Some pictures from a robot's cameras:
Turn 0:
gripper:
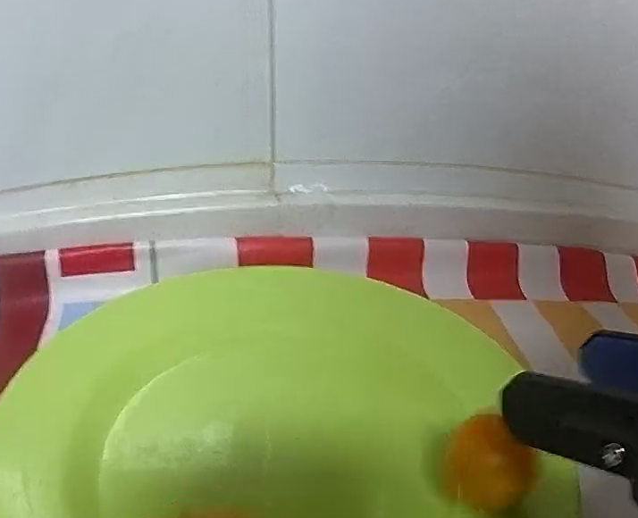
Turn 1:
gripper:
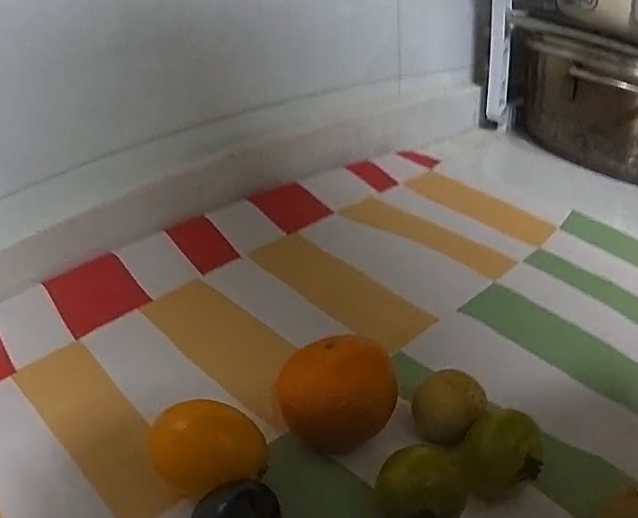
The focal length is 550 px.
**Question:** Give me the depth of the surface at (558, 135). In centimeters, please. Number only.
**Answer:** 48.3

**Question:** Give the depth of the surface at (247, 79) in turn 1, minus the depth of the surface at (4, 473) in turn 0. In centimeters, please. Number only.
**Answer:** 18.2

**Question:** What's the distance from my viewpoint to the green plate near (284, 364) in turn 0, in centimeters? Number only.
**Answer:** 23.4

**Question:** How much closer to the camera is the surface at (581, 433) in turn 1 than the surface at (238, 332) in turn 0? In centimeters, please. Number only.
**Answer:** 5.5

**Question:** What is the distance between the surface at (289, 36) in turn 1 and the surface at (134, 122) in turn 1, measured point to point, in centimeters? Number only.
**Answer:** 12.8

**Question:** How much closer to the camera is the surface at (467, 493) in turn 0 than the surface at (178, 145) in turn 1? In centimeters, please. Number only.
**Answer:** 14.3

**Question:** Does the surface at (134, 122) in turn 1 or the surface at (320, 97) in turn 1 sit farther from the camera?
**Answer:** surface at (320, 97) in turn 1

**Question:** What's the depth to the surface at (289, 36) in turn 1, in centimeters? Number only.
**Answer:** 34.9

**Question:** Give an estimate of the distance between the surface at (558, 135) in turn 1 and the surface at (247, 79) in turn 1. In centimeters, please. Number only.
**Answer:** 30.7

